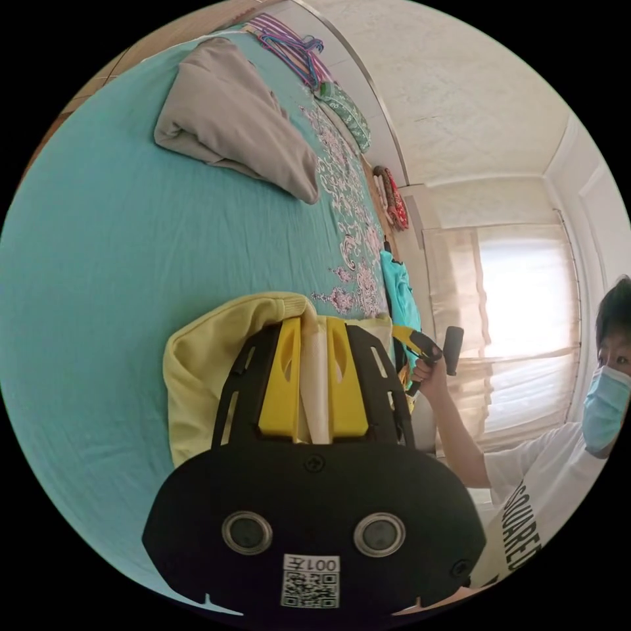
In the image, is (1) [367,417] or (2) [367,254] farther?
(2) [367,254]

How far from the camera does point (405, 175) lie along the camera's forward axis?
130.8cm

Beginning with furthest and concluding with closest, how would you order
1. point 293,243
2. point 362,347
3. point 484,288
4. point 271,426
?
point 484,288 > point 293,243 > point 362,347 > point 271,426

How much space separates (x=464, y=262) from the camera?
1.36 metres

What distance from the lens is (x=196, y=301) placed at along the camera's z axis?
107 millimetres

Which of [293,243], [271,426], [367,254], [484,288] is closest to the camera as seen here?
[271,426]

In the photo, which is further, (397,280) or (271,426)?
(397,280)

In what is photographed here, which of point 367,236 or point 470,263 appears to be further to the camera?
point 470,263

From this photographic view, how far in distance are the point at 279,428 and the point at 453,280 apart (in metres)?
1.90

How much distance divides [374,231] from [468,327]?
1.44 meters

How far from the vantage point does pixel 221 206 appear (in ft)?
0.42

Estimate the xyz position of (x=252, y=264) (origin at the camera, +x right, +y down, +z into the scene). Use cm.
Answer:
(-6.0, -5.0, 15.5)

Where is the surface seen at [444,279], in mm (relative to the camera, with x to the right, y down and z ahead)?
(1162, -383, 1465)

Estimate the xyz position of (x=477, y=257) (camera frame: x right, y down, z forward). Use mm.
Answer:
(1475, -587, 1289)

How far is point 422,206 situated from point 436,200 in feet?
0.54

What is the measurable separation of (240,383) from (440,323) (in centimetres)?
186.4

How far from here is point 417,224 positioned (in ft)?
4.96

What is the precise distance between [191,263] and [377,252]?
65.5 centimetres

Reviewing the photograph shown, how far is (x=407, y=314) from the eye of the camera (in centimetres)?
68.7

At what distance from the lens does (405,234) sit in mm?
1566

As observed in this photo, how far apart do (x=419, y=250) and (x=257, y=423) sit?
6.231ft

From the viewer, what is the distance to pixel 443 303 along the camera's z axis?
1.50 meters

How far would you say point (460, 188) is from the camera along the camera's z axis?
1.24 m
